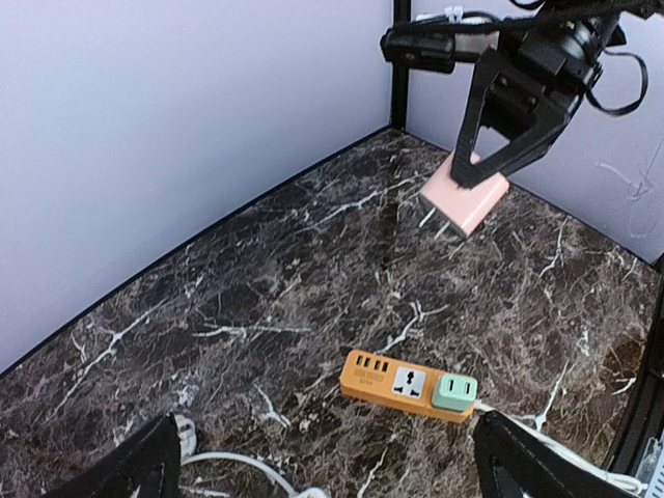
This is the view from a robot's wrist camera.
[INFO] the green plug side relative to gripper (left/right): right
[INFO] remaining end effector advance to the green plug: 172 mm
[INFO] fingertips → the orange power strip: 313 mm
